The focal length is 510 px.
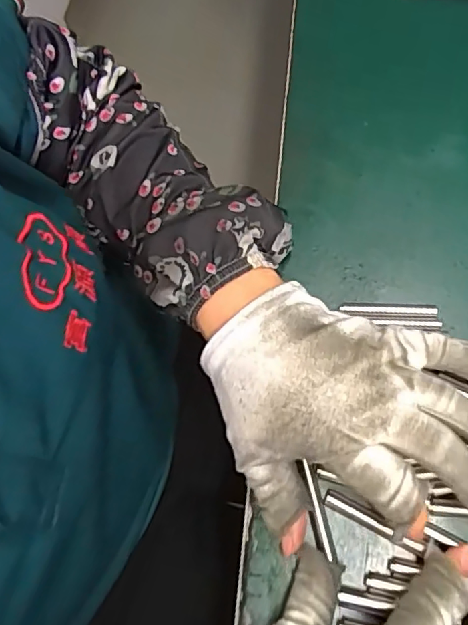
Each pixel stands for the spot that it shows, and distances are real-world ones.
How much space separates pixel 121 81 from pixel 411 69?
0.839 ft

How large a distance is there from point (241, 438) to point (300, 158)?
188 millimetres

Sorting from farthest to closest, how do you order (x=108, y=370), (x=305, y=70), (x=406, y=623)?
(x=305, y=70), (x=108, y=370), (x=406, y=623)

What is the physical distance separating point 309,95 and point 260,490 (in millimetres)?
275

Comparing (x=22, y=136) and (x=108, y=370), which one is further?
(x=108, y=370)

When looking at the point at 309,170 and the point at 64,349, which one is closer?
the point at 64,349

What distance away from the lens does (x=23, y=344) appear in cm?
23.7

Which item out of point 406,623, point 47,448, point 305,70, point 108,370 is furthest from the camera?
point 305,70

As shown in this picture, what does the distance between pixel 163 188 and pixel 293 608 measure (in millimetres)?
210

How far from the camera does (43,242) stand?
259mm

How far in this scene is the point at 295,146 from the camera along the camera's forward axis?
0.34 m

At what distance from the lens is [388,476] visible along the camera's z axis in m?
0.23

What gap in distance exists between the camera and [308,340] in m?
0.26

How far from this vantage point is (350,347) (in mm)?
254

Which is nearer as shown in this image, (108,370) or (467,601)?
(467,601)

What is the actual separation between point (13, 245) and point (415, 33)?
36.6 cm

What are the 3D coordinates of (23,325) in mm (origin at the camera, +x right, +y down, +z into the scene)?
(-81, 1, 237)

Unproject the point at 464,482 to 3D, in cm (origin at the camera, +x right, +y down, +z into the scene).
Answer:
(10.5, 7.4, 22.8)

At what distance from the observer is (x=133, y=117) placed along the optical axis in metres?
0.30

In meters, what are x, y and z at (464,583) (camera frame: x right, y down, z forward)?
(0.106, 0.119, 0.239)

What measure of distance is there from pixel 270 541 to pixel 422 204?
0.719ft

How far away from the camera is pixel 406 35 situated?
1.302 feet

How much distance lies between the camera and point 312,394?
0.790 ft
